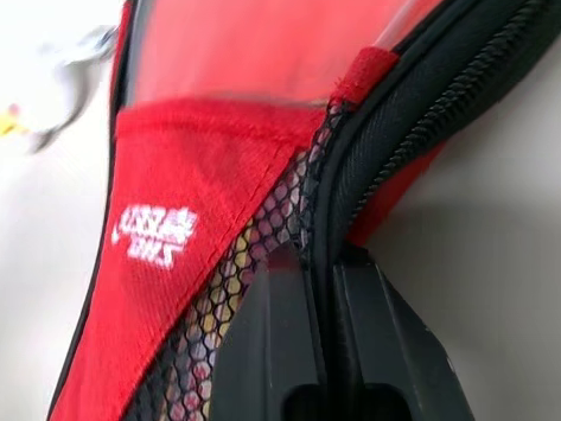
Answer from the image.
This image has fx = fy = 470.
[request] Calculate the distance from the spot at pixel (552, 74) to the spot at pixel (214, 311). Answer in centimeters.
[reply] I get 9.3 centimeters.
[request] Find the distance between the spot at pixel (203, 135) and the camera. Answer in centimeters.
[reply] It's about 12.2 centimeters away.
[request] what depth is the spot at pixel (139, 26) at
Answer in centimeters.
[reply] Roughly 17.1 centimeters.
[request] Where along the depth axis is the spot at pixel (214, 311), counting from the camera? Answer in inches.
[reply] 4.0 inches or so.
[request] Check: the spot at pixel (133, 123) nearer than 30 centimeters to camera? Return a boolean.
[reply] True
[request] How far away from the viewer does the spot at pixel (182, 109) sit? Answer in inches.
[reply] About 5.1 inches.
